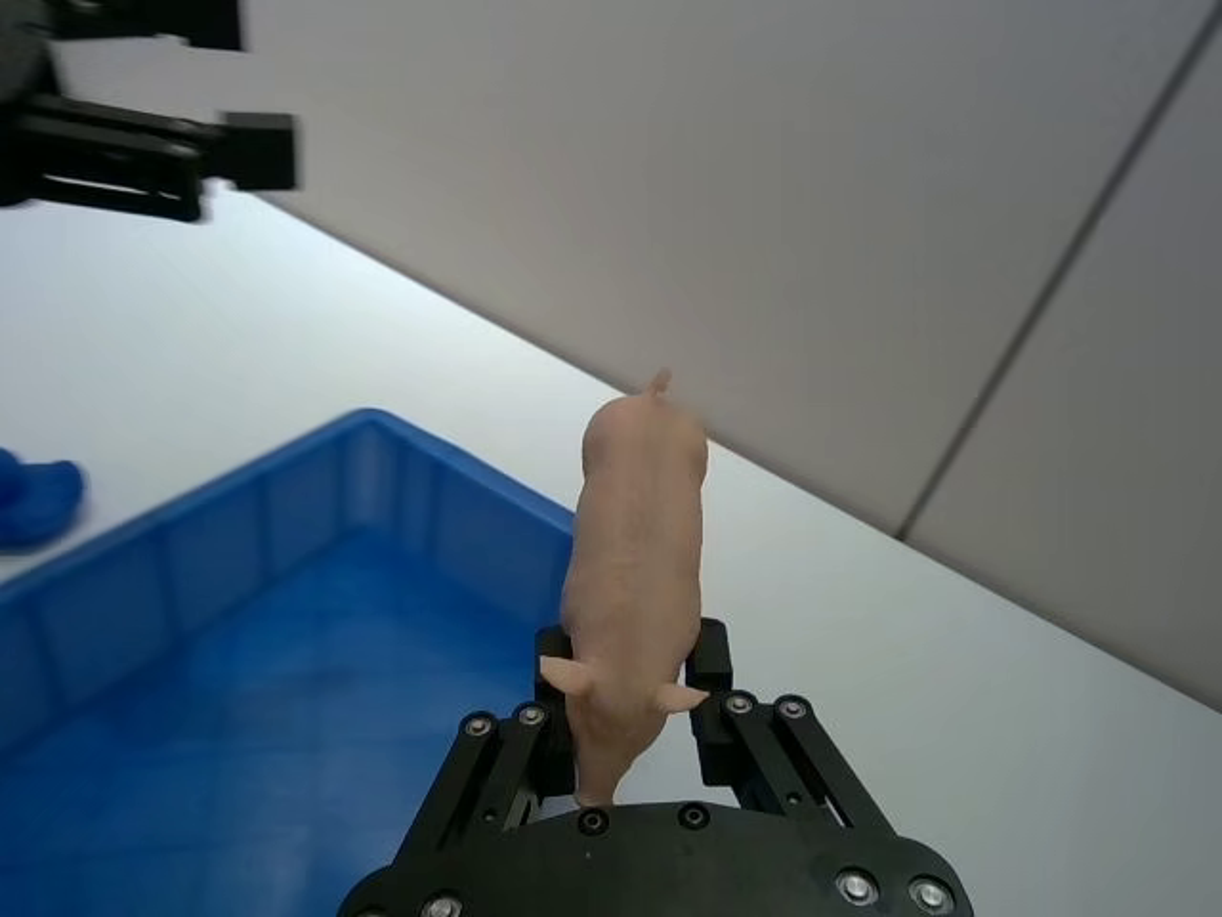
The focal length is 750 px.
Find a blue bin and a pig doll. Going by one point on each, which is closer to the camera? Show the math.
Blue bin: pixel (243, 677), depth ≈ 31.5 cm
Pig doll: pixel (631, 610), depth ≈ 16.0 cm
Comparison: 16.0 < 31.5
Closer: pig doll
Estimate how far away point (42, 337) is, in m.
0.477
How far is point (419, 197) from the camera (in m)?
0.629
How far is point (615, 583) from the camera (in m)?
0.162
